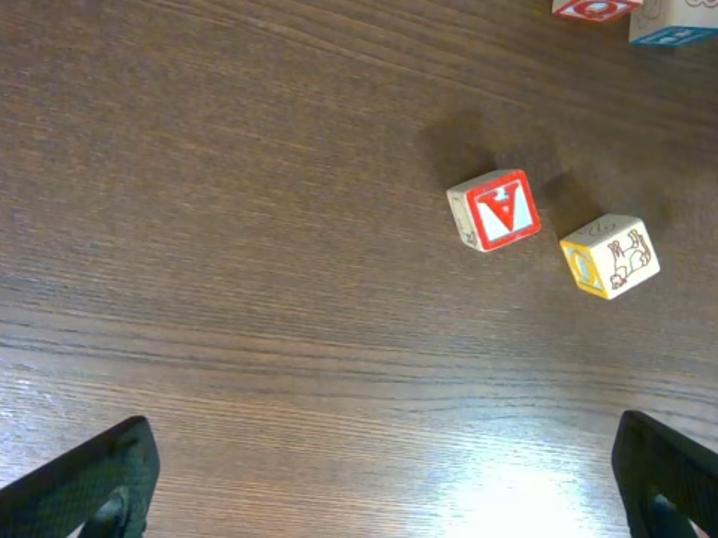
The end effector points straight at the blue-sided block @ column 678, row 36 after shifting 140 millimetres to the right and 72 millimetres up.
The forward offset of the blue-sided block @ column 678, row 36 from the gripper's fingertips along the gripper's pointing direction is 188 millimetres.
